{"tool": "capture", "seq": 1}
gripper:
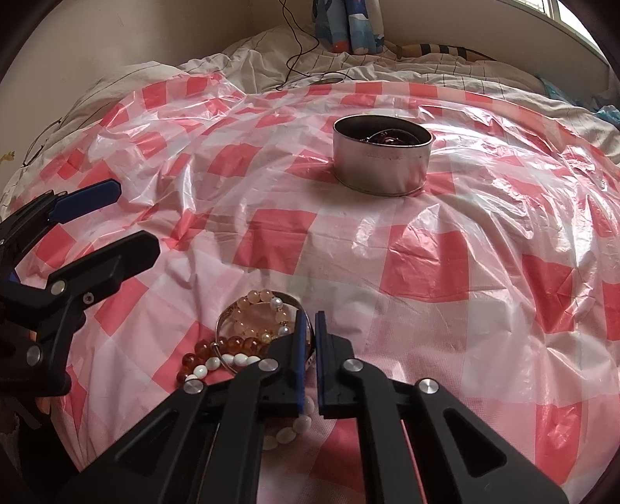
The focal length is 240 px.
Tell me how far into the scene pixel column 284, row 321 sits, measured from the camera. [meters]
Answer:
0.135
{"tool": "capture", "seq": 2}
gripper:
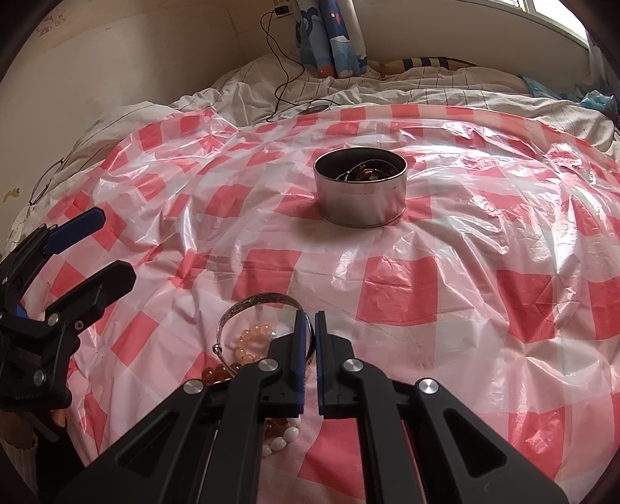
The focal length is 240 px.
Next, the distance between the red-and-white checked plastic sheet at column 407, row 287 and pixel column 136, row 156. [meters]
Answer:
0.492
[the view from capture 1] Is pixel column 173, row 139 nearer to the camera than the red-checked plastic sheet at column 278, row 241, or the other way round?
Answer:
red-checked plastic sheet at column 278, row 241
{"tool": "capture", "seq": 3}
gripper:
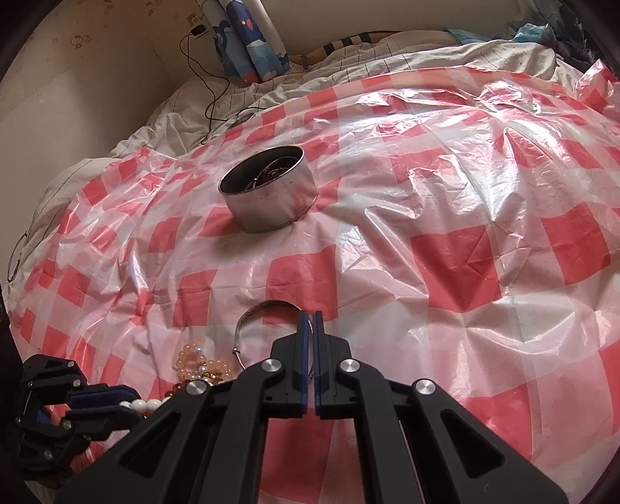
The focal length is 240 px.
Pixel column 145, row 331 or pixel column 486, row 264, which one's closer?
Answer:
pixel column 486, row 264
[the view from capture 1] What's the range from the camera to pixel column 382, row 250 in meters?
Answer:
0.151
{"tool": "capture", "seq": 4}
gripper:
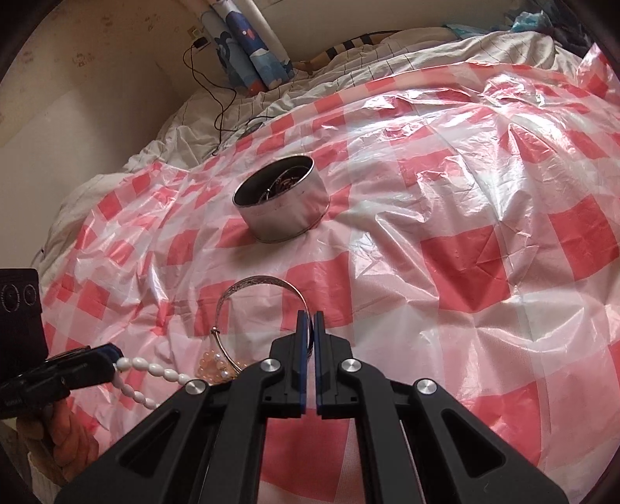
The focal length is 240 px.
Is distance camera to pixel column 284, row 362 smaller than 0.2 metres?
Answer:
Yes
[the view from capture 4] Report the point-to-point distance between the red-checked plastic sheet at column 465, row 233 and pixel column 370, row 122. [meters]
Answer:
0.264
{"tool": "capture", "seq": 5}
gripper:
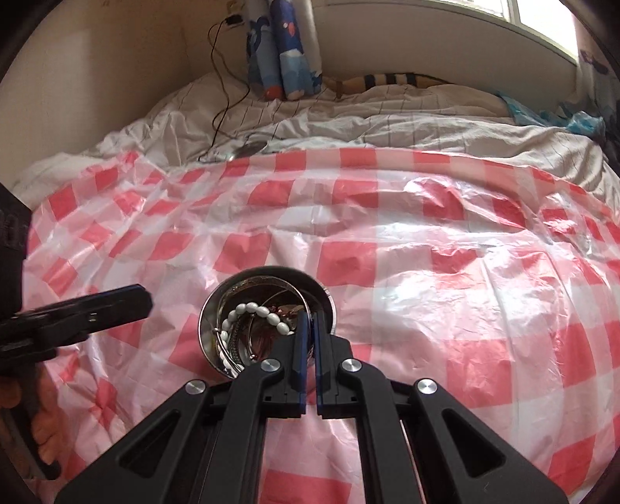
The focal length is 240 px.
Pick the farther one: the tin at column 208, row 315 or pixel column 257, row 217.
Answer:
pixel column 257, row 217
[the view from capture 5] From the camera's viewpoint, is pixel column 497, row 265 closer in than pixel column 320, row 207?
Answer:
Yes
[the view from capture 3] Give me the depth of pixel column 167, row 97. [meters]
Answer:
0.827
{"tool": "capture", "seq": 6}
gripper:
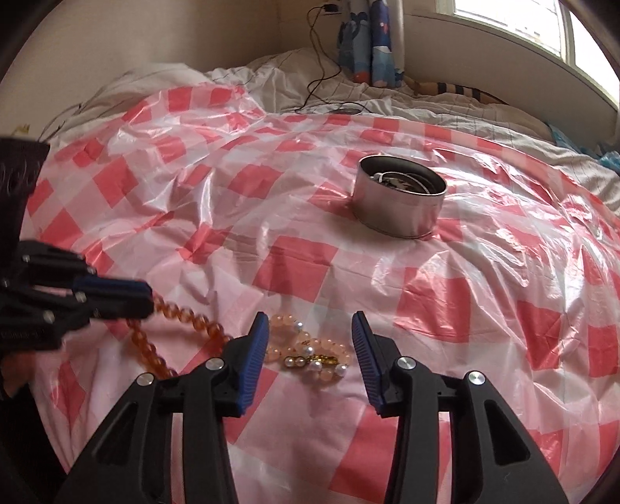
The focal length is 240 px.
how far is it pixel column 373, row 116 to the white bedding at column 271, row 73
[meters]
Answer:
0.345
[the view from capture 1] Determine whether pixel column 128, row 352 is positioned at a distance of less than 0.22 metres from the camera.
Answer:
Yes
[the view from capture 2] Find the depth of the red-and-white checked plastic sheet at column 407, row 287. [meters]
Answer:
0.157
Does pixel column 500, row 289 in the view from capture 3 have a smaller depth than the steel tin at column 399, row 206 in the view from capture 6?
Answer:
Yes
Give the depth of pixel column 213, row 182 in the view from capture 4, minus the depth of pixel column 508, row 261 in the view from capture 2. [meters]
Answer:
0.277
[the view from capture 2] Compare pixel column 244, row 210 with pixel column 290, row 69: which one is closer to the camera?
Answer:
pixel column 244, row 210
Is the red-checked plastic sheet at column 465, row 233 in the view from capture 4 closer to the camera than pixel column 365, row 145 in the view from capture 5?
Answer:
Yes
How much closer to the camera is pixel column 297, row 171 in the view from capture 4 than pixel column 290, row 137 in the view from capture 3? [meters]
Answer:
0.078
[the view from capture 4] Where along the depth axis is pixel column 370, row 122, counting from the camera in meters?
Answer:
0.324
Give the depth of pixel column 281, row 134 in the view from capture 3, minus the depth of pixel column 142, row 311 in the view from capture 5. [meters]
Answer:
0.257
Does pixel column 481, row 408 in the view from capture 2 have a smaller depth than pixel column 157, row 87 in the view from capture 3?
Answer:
Yes
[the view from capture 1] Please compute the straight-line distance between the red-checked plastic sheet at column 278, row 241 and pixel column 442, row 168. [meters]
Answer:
0.182
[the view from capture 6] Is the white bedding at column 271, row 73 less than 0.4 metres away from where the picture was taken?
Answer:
No
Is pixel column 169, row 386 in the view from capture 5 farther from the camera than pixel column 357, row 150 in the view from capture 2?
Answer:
No
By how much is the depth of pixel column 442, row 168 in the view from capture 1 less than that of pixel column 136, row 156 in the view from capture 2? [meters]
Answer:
0.134
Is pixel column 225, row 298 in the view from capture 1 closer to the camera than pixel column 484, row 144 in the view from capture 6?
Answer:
Yes
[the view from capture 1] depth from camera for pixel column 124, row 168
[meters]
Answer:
0.254
